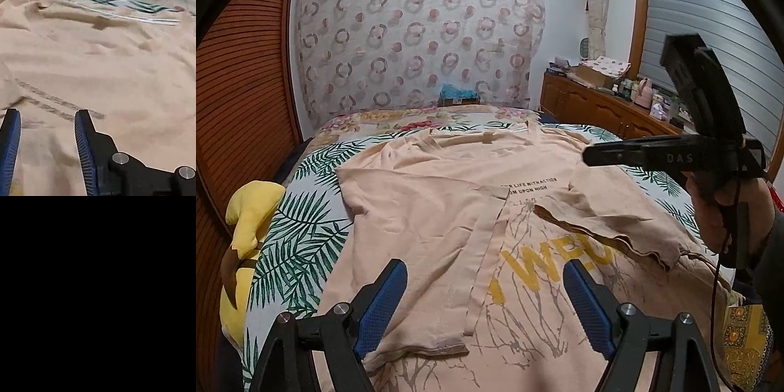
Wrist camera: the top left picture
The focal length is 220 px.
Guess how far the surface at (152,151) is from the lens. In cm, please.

It's roughly 21.1 cm from the lens.

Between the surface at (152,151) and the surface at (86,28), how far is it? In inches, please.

Around 7.3 in, point to point.

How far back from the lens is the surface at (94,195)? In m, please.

It's about 0.074 m away.

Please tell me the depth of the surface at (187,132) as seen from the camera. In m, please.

I'd estimate 0.220 m.

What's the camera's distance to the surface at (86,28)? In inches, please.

It's about 11.9 in away.

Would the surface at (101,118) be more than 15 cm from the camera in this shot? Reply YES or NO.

YES

